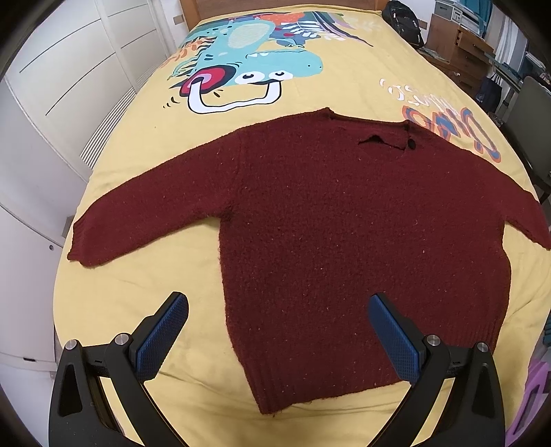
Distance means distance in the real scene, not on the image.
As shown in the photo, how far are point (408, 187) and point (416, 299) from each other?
186mm

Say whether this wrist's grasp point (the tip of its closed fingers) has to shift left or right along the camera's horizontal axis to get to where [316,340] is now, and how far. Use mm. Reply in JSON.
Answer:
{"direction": "right", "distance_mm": 46}

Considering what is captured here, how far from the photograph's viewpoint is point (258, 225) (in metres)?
0.28

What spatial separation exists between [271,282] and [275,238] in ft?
0.19

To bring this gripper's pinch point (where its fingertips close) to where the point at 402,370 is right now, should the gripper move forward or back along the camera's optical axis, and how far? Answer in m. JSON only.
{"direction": "back", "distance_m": 0.067}

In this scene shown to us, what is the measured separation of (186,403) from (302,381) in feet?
0.54

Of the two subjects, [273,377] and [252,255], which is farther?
[252,255]

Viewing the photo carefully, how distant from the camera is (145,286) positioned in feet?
0.89

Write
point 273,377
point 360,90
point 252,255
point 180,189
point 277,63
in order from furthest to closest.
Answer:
point 277,63 → point 360,90 → point 180,189 → point 252,255 → point 273,377

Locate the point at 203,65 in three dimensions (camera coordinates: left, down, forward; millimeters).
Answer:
(293, -663, 616)

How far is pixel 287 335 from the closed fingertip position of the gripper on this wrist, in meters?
0.13

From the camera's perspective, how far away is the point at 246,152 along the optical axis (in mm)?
338

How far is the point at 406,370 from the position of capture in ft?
0.20

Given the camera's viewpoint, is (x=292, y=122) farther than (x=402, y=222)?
Yes

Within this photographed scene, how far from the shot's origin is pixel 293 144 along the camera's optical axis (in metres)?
0.34

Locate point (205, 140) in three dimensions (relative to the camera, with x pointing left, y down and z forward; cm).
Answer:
(15.9, -20.2, 41.8)

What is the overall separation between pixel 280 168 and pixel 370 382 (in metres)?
0.33

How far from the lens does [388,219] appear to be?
0.28 meters

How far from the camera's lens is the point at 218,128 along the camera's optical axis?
16.87 inches

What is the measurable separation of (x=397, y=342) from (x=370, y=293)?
17.8 centimetres

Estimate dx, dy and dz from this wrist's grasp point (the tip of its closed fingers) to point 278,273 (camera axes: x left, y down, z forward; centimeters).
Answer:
(-0.2, 1.7, 12.7)

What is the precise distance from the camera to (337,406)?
7.46 inches

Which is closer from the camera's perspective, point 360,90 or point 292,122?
point 292,122

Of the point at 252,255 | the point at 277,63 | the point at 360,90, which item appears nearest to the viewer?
the point at 252,255

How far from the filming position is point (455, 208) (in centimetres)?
28.2

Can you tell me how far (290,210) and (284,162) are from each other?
8.9 cm

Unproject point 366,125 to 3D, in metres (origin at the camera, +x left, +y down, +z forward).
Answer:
(-0.180, -0.213, 0.359)
